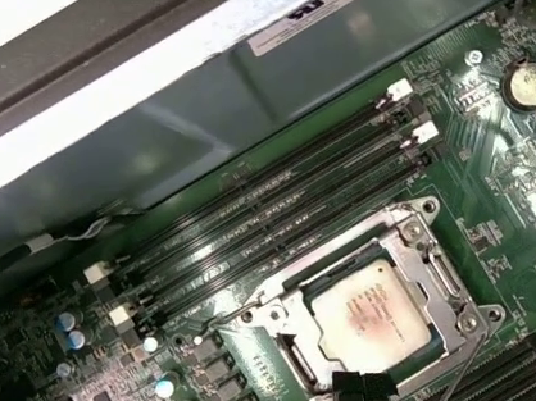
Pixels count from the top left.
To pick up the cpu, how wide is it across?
Just about 4cm.
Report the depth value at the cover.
Roughly 22cm from the viewpoint.
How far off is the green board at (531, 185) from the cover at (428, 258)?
That's roughly 6cm.
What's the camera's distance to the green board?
The green board sits about 23cm away.
